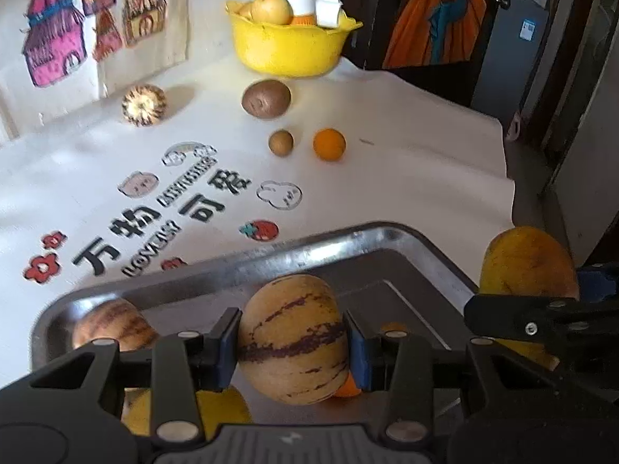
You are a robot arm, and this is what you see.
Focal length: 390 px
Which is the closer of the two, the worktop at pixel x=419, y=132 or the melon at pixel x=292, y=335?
The melon.
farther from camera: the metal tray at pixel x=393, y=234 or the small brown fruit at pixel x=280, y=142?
The more distant is the small brown fruit.
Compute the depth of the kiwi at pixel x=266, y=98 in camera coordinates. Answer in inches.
17.4 in, roughly.
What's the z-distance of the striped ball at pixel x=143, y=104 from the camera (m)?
Roughly 0.404 m from the viewpoint.
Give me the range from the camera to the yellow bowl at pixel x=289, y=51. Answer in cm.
Depth: 52.4 cm.
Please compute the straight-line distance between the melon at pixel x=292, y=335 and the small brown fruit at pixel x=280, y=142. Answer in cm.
That's roughly 30.7 cm.
